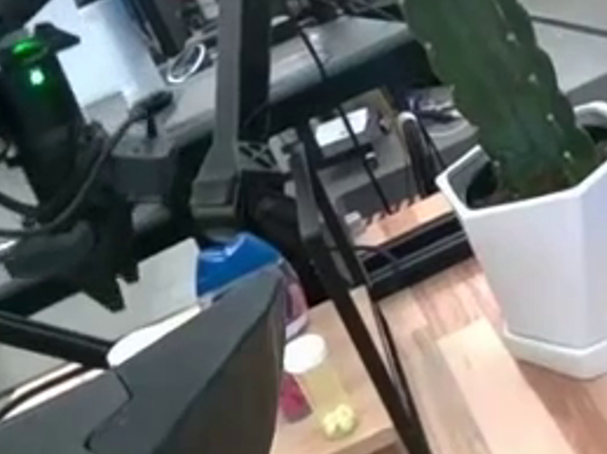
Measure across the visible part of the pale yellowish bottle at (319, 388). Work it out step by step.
Actual size ≈ 7.0 cm
Edge pixels: (297, 337), (340, 436)
Apparent size = √((340 - 297)² + (436 - 337)²) = 108 px
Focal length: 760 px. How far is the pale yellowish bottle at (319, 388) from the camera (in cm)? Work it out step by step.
Distance = focal length · actual size / apparent size = 760 · 7.0 / 108 = 49.3 cm
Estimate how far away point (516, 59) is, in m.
0.45
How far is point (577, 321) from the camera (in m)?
0.48
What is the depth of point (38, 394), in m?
0.74
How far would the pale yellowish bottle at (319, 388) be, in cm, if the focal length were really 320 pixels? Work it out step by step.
Distance = focal length · actual size / apparent size = 320 · 7.0 / 108 = 20.7 cm
